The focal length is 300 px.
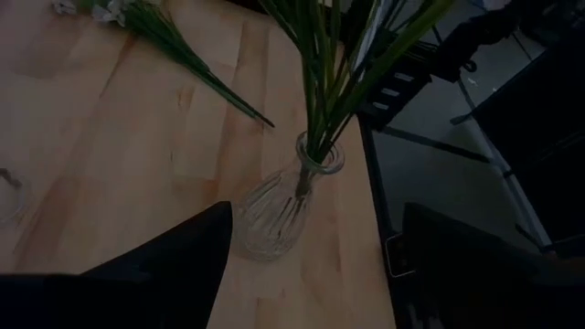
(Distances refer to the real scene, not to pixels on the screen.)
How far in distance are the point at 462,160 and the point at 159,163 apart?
7.172 ft

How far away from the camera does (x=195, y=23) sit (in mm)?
448

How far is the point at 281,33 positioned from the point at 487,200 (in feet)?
6.353

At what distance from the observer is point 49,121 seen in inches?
11.35

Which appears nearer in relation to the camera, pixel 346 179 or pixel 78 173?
pixel 78 173

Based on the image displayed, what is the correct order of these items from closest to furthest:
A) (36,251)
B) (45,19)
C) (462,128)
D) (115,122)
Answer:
1. (36,251)
2. (115,122)
3. (45,19)
4. (462,128)

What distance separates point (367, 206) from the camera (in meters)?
0.376

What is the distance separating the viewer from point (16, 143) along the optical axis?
266 mm

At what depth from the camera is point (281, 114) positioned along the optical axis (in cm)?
40.9

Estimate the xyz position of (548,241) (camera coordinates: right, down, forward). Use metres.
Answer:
(1.580, 0.462, 1.818)

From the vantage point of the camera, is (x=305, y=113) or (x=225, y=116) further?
(x=305, y=113)

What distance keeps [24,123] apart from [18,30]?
0.135m

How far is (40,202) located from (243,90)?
0.255 m

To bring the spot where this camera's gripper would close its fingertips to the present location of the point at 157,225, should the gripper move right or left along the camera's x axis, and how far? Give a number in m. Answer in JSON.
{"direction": "left", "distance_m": 0.137}

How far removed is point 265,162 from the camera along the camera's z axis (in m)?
0.355

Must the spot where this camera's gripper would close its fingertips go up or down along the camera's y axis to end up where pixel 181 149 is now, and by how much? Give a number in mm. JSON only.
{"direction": "up", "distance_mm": 39}

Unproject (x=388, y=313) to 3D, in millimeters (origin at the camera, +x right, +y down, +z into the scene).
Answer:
(97, 152, 306)

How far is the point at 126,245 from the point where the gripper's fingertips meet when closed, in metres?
0.218

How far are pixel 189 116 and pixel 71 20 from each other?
19.6 cm

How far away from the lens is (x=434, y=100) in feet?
7.774

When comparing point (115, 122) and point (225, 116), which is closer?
point (115, 122)

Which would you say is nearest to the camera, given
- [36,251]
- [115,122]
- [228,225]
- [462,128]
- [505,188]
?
[228,225]

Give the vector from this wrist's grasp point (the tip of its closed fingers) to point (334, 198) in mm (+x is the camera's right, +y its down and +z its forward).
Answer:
(38, 19, 253)

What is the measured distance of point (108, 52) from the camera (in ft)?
1.178

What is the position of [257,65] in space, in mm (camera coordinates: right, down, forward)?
(-56, -155, 448)

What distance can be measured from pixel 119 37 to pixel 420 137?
1978 mm

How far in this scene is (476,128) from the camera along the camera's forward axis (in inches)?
93.62
